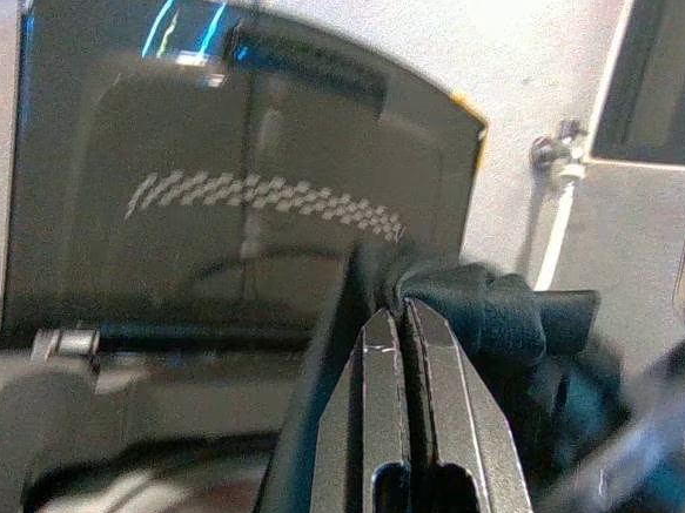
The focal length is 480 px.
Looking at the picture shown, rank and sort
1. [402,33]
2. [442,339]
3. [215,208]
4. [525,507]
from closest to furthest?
[525,507]
[442,339]
[215,208]
[402,33]

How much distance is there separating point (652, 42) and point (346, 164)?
2.201 ft

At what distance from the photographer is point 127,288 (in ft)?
1.31

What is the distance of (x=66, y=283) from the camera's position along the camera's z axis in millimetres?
373

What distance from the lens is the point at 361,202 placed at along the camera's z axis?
1.588 feet

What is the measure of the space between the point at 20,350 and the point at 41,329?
22 mm

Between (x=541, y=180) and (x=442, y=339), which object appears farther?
(x=541, y=180)

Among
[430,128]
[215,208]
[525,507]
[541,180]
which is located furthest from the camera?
[541,180]

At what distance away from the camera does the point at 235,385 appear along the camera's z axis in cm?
43.1

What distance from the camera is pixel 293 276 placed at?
0.47 meters

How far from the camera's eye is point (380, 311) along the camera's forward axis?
0.334ft

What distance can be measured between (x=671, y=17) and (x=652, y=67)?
0.261 feet

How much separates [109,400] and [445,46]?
60.7 centimetres

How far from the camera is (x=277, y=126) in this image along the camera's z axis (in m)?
0.42

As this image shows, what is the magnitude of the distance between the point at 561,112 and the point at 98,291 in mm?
753

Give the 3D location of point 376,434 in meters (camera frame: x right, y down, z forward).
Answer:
(0.005, 0.027, 0.070)

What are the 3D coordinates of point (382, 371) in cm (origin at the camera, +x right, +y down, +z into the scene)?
(0.7, 2.0, 8.1)

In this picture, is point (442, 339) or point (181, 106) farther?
point (181, 106)

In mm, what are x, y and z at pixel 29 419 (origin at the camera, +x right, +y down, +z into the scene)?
(-217, 114, 327)

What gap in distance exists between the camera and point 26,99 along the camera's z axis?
13.13 inches

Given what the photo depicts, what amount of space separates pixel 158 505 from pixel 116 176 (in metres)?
0.30

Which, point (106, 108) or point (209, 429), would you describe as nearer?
point (106, 108)

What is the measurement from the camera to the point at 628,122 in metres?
0.82
